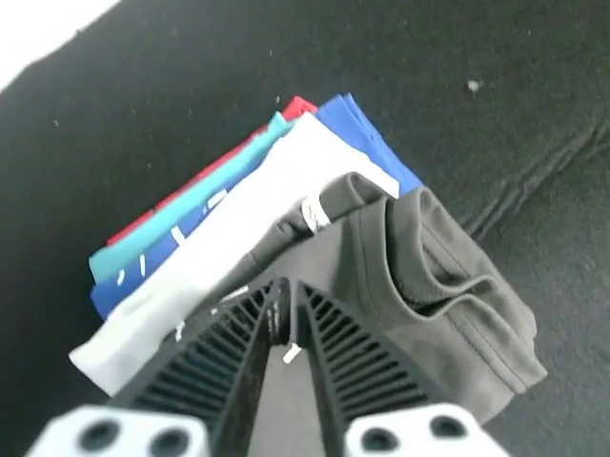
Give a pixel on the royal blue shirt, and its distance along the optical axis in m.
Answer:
[367,133], 0.223 m

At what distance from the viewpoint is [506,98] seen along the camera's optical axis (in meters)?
0.279

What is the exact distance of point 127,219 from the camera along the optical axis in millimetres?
302

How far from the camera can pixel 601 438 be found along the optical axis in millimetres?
240

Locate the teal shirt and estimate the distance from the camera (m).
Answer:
[108,260], 0.261 m

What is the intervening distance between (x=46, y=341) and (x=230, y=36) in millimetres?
249

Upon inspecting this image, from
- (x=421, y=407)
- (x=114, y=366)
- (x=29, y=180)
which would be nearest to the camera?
(x=421, y=407)

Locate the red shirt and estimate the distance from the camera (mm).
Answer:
(297, 104), 264 mm

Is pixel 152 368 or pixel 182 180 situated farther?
pixel 182 180

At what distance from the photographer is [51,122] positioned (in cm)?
32.2

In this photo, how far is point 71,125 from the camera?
320mm

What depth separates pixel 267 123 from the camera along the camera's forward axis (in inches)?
11.78

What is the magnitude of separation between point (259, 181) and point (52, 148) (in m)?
0.196

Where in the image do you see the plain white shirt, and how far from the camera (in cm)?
[249,210], 21.0 cm

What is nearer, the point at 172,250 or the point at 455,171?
the point at 172,250

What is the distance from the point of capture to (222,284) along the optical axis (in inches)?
8.09

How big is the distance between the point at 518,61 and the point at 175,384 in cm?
29.0

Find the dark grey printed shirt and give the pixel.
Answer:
(429, 276)

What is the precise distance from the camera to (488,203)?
270mm

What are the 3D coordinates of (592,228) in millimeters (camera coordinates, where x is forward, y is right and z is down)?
(258, 174, 4)

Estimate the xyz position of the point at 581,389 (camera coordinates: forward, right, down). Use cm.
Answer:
(24.6, 16.0, 9.5)
